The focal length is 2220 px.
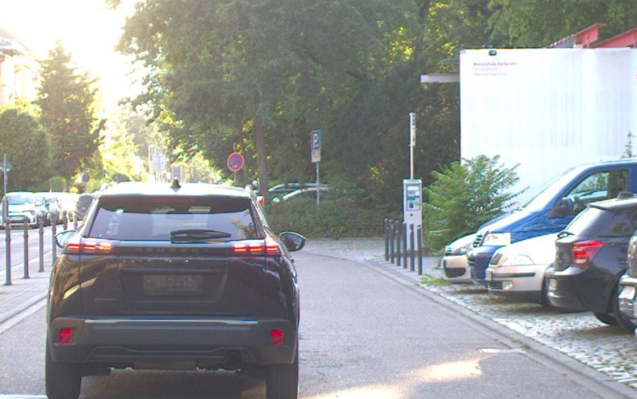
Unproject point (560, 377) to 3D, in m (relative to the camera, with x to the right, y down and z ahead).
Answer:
(2.00, 1.46, 18.42)

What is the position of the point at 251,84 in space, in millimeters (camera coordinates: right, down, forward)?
(-2081, -3523, 68687)

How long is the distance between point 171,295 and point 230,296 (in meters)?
0.45

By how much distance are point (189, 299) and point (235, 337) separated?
0.39m

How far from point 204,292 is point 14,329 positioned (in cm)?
962

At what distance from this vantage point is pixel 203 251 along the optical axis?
14.5 metres

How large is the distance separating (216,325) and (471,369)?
5.15m

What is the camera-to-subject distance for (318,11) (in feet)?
242

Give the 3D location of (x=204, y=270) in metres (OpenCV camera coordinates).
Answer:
(-0.75, 0.46, 14.49)

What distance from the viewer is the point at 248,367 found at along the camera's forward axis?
14.9 m

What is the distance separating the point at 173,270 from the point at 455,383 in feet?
12.8

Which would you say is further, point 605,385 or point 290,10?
point 290,10

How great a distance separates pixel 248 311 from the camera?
47.3ft

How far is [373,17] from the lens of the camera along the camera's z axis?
225 feet

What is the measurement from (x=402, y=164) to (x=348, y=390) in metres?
53.0

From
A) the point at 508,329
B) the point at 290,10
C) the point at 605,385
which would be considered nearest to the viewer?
the point at 605,385

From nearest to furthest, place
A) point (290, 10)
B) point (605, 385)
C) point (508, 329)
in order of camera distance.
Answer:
point (605, 385)
point (508, 329)
point (290, 10)

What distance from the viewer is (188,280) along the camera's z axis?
47.6 ft

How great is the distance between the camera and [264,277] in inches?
571

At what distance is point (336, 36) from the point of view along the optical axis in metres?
67.9

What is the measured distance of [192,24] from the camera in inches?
2716
